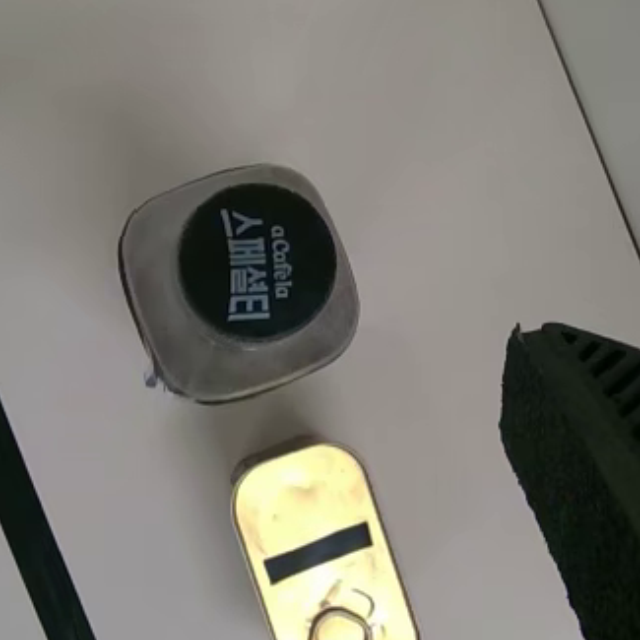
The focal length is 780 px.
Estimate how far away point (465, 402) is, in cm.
36.0
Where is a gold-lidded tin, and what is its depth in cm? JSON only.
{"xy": [304, 507], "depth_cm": 30.1}
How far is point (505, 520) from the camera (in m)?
0.359
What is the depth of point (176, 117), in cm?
35.0
